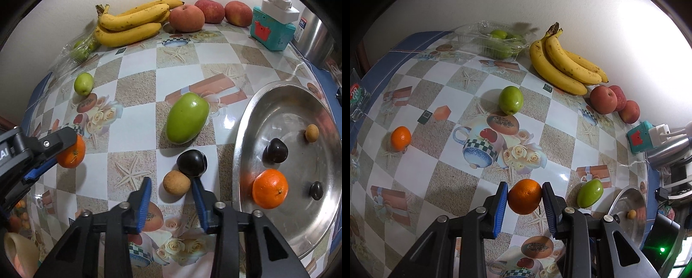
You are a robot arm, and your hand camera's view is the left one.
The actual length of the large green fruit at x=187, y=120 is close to 0.053 meters.
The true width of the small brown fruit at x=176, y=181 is 0.026 meters.
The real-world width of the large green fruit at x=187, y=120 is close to 0.036 meters.
